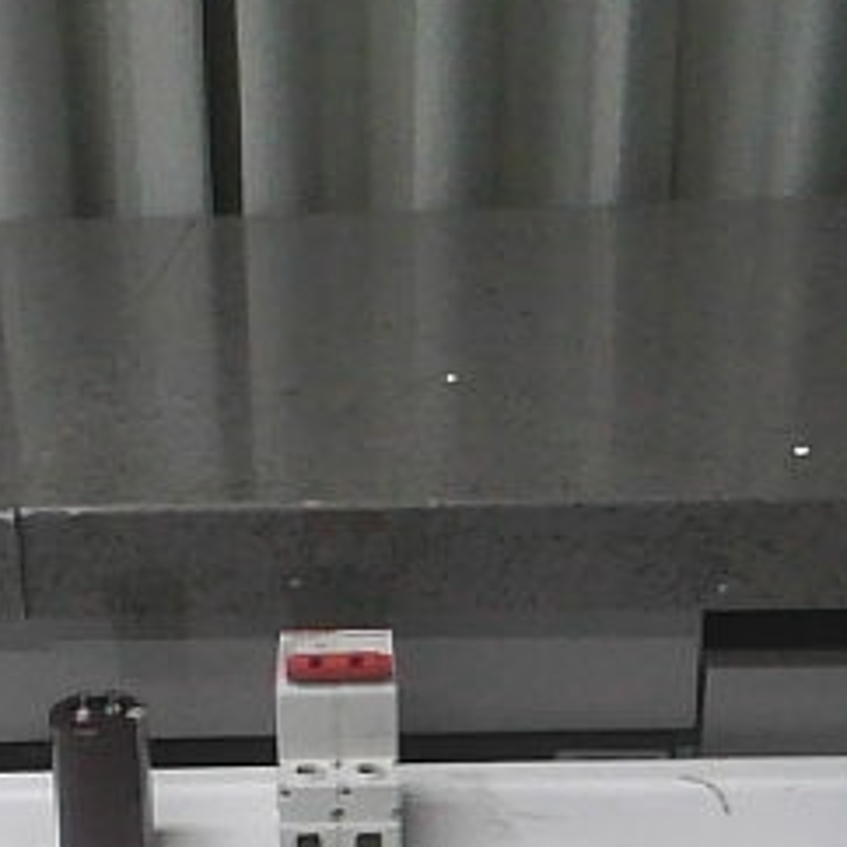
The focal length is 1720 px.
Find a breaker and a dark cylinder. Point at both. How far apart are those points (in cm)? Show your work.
Breaker: at (341, 761), depth ≈ 50.7 cm
Dark cylinder: at (99, 785), depth ≈ 52.3 cm
Difference in the image plane ≈ 7.3 cm
Depth difference = 52.3 - 50.7 = 1.6 cm
Straight-line distance = sqrt(difference in the image plane^2 + depth difference^2) = sqrt(7.3^2 + 1.6^2) = 7.5 cm
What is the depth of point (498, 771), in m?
0.591
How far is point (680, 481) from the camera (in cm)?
57.9
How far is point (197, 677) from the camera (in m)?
0.602
